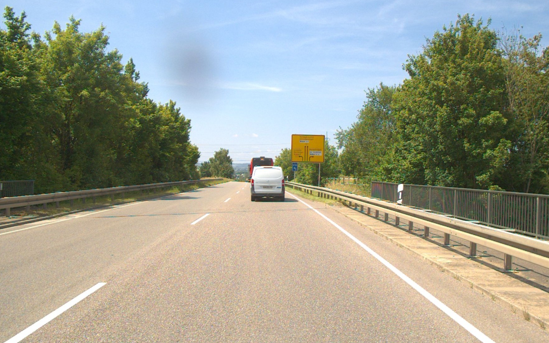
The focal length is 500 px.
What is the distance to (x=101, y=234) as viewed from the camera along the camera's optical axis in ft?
41.8

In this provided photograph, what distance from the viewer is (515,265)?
26.2 feet

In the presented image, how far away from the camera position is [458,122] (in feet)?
70.1

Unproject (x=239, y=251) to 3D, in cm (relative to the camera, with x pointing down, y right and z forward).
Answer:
(149, -69, 979)

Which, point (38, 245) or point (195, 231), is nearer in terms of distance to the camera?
point (38, 245)

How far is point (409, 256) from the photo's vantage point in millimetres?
9390

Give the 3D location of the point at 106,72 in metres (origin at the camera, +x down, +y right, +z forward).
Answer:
(-5.75, -10.20, 30.72)

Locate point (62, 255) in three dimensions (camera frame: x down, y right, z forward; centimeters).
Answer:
(148, -394, 942)

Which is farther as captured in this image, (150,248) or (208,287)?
(150,248)

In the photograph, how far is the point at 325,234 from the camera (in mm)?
12713

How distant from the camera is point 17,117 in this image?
71.5ft

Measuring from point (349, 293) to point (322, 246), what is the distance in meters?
3.99

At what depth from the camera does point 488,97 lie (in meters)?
21.3

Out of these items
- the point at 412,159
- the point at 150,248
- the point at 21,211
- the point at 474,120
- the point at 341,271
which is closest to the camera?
the point at 341,271

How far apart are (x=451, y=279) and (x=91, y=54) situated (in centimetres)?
2733

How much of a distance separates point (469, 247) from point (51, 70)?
24.7 m

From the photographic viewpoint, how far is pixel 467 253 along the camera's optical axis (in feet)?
29.8

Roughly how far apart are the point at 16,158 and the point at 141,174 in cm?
2303

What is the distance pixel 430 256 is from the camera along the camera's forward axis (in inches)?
352

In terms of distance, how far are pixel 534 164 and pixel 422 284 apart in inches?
784

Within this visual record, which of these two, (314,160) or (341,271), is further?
(314,160)

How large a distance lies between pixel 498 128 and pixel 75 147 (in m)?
22.2

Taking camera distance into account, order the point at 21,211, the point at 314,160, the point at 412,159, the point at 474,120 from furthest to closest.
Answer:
the point at 314,160, the point at 412,159, the point at 474,120, the point at 21,211
